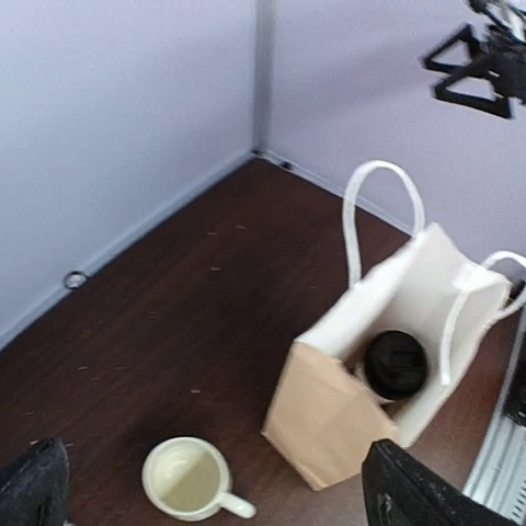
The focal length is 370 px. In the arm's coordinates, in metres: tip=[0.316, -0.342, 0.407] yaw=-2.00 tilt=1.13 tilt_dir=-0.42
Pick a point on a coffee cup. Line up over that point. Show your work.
Coffee cup: at (186, 479)
Spot straight below the gripper: (225, 518)
Gap right in the image ≈ -0.050 m
Gap up in the image ≈ 0.051 m
Image right, in the arm's axes = (cos(yaw), sin(yaw)) = (cos(-2.00), sin(-2.00)) = (-0.416, -0.909)
Image up, in the arm's axes = (-sin(yaw), cos(yaw)) = (0.909, -0.416)
Move = gap right × image right + gap up × image up = -0.050 × (-0.416, -0.909) + 0.051 × (0.909, -0.416) = (0.067, 0.024) m
Goal = tip + move = (0.316, -0.342) + (0.067, 0.024) = (0.383, -0.318) m
Length of the move = √(0.067² + 0.024²) = 0.071 m
Already lined up (within 0.02 m)? 0.071 ≥ 0.02, so no
